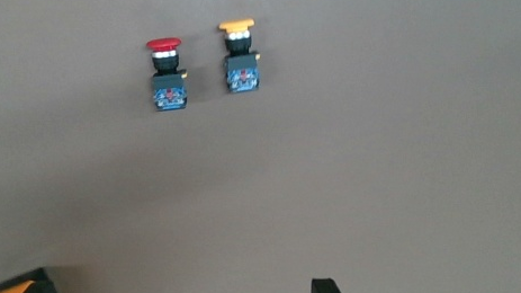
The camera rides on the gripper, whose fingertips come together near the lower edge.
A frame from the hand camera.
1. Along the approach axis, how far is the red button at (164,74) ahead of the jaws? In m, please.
Around 0.331 meters to go.
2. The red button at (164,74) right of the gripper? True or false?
False.
